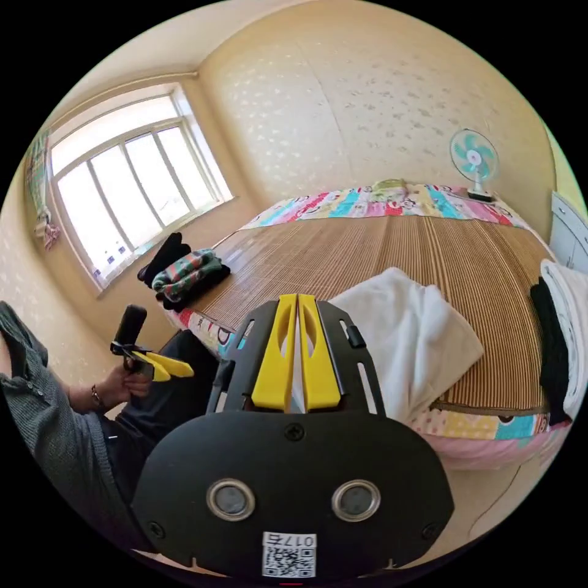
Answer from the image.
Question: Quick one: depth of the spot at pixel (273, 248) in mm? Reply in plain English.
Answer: Estimated at 915 mm.

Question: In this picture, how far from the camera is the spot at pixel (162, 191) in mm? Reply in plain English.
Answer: Maybe 1454 mm.

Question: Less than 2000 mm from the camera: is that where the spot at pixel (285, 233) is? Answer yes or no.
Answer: Yes

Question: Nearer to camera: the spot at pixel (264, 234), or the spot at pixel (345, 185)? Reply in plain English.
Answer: The spot at pixel (264, 234) is the nearer one.

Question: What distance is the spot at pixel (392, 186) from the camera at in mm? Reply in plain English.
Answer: That's 1060 mm.

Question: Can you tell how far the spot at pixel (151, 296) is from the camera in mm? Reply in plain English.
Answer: Depth: 1469 mm.

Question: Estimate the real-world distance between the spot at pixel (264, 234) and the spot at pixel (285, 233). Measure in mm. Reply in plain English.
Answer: Approximately 221 mm.

